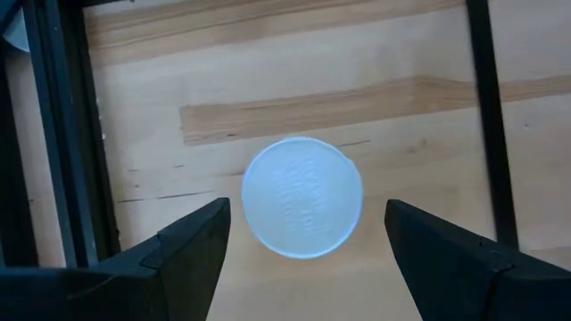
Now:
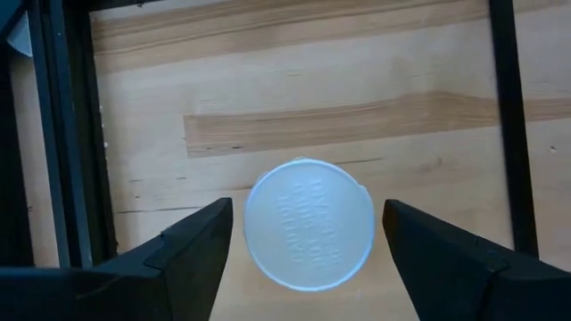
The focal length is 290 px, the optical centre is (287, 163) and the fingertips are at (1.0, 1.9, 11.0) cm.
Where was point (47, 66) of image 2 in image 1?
[44, 61]
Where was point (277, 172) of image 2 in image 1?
[271, 150]
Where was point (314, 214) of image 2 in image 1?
[305, 187]
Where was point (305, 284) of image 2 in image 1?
[300, 252]
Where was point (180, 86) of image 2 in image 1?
[175, 78]
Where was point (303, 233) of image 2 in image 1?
[296, 205]
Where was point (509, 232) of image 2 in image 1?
[490, 210]
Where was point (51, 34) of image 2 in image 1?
[47, 29]
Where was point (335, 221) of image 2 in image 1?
[325, 193]
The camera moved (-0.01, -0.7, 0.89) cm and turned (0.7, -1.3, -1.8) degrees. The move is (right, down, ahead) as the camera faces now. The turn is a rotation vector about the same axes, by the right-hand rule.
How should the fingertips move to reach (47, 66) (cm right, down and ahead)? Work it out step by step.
In image 1: (44, 61)
Lens distortion: small
Corrected for the turn = (44, 61) rotated by (-0.7, 1.3, 1.8) degrees = (59, 59)
Shift in x = 59 - 47 = 12 px
Pixels from centre = 59 - 287 = -228 px
Depth = (focal length · move right - pixels from centre · move ahead) / shift = (290 · (-0.01) - (-228) · 0.89) / 12 = (-2.9 - (-202.92)) / 12 = 200.02 / 12 = 16.7 cm
Right of the camera ≈ -14.0 cm
Down from the camera ≈ -5.7 cm
From the fingertips = (right, down, depth) - fingertips = (-14.0, -5.7, 16.7) - (1.0, 1.9, 11.0) = (-15.0, -7.6, 5.7) cm
Would the fingertips close on that exact spot? no
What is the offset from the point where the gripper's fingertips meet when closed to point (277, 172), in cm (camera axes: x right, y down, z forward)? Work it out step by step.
In image 1: (271, 150)
Lens distortion: small
Corrected for the turn = (271, 150) rotated by (-0.7, 1.3, 1.8) degrees = (278, 153)
Shift in y = 153 - 172 = -19 px
Pixels from centre = 153 - 163 = -10 px
Depth = (focal length · move down - pixels from centre · move ahead) / shift = (290 · (-0.7) - (-10) · 0.89) / (-19) = (-203 - (-8.9)) / (-19) = -194.1 / (-19) = 10.2 cm
Right of the camera = (x - centre x) · depth / focal length = (277 - 287) · 10.2 / 290 = -0.4 cm
Down from the camera = (y - centre y) · depth / focal length = (172 - 163) · 10.2 / 290 = 0.3 cm
From the fingertips = (right, down, depth) - fingertips = (-0.4, 0.3, 10.2) - (1.0, 1.9, 11.0) = (-1.4, -1.6, -0.8) cm
Would the fingertips close on that exact spot? maybe
